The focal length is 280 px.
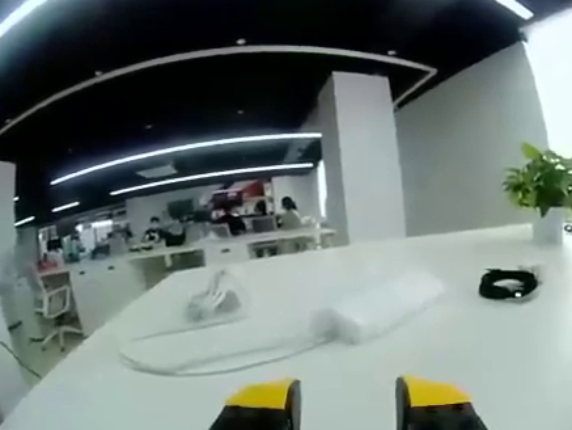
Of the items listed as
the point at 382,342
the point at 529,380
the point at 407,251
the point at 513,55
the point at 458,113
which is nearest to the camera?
the point at 529,380

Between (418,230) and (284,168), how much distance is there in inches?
100.34

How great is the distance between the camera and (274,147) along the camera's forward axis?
16.237 ft

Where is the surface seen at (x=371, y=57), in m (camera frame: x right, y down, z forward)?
(0.835, -1.782, 2.618)

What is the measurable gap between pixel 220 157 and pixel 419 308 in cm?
497.3

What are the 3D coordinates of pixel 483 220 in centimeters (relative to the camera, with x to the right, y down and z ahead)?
(202.5, 0.5, 234.9)

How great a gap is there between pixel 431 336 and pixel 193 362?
268mm

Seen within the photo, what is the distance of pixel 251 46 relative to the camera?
8.176 ft

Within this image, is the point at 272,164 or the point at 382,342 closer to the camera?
the point at 382,342

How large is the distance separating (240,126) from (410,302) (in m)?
4.505

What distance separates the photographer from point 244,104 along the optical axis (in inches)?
149.41

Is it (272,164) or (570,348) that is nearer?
(570,348)

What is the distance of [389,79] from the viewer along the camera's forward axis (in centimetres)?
310.6

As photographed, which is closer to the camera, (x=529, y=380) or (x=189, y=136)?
(x=529, y=380)

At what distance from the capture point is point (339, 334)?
290mm

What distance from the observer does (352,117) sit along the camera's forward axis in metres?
2.882

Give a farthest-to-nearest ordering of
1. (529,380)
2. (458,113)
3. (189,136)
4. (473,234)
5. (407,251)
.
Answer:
1. (189,136)
2. (458,113)
3. (473,234)
4. (407,251)
5. (529,380)

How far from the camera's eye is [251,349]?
284mm

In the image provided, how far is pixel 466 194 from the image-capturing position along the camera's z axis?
258.0 cm

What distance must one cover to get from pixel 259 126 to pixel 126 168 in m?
2.660

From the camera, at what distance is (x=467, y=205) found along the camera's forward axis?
2567 millimetres

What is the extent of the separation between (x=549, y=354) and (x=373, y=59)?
3243 millimetres

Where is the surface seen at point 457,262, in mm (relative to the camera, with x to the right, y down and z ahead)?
(404, 107, 561)
